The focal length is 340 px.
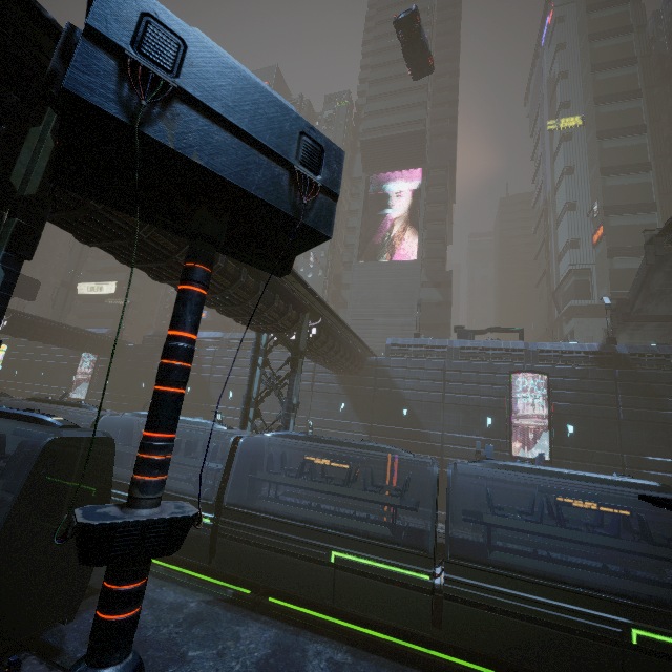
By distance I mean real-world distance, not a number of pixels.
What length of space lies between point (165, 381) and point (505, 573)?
11479mm

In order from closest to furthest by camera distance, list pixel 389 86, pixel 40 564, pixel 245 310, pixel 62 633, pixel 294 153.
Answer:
pixel 294 153 → pixel 40 564 → pixel 62 633 → pixel 245 310 → pixel 389 86

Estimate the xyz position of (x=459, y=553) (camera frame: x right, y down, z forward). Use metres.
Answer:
(4.59, 8.11, 12.50)

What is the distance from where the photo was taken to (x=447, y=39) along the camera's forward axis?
184ft

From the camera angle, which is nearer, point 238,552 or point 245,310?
point 238,552

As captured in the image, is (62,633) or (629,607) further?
(62,633)

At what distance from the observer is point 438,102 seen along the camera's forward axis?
5331cm

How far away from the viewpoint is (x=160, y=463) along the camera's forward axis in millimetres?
2875

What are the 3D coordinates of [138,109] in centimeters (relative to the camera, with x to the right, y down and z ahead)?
(-161, -185, 274)

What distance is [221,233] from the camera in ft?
11.3

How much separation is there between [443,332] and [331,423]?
21.1 m

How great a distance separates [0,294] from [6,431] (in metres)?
20.0

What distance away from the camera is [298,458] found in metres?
30.9

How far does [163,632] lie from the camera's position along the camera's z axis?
1054 cm

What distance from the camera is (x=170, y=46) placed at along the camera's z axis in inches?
116

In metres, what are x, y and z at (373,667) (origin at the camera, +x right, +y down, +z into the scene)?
(1.12, 9.97, 10.12)

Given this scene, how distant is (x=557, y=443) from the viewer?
82.0 ft

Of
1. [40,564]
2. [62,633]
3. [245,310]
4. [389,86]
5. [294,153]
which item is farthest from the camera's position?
[389,86]

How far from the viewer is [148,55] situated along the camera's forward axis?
281 cm

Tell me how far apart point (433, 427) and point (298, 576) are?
61.6ft

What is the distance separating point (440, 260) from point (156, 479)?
158ft

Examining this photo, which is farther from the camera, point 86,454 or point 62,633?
point 62,633

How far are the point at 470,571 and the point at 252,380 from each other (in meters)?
13.4
